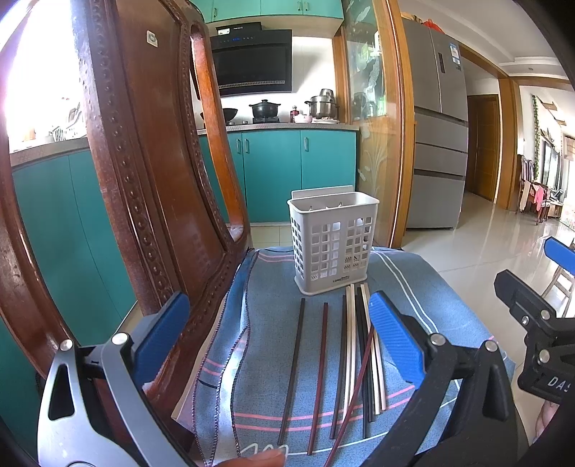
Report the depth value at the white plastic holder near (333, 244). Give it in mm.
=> 339
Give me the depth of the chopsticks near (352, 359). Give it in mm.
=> 233
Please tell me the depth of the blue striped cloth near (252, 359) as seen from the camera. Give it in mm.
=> 243
